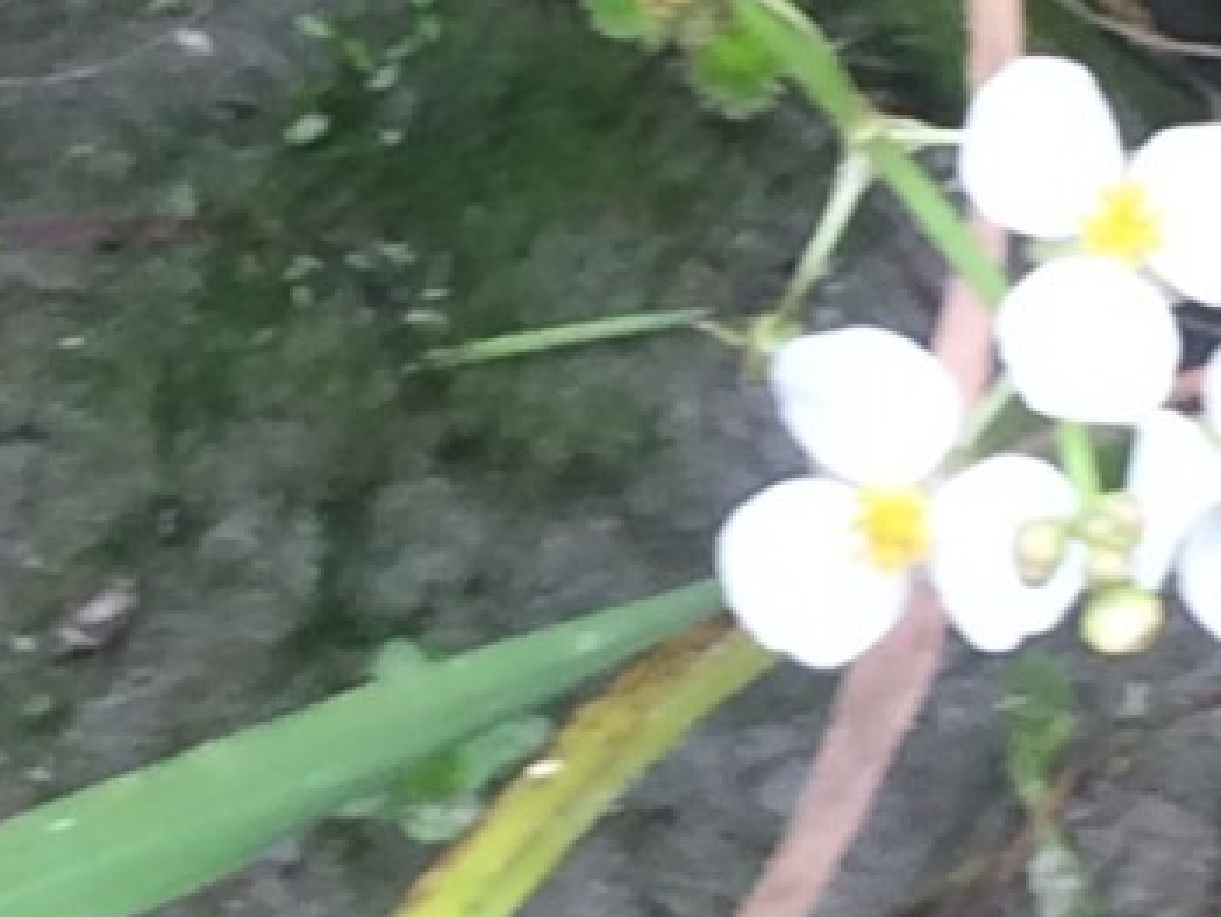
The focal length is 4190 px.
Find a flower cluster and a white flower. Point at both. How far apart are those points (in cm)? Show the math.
Flower cluster: at (1065, 371), depth ≈ 24.9 cm
White flower: at (887, 510), depth ≈ 26.2 cm
Gap in the image plane ≈ 1.3 cm
Depth gap = 26.2 − 24.9 = 1.3 cm
Total distance = √(gap in the image plane² + depth gap²) = √(1.3² + 1.3²) = 1.8 cm
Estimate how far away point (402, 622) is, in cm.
32.7
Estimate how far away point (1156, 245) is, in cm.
26.0
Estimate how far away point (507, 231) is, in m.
0.34
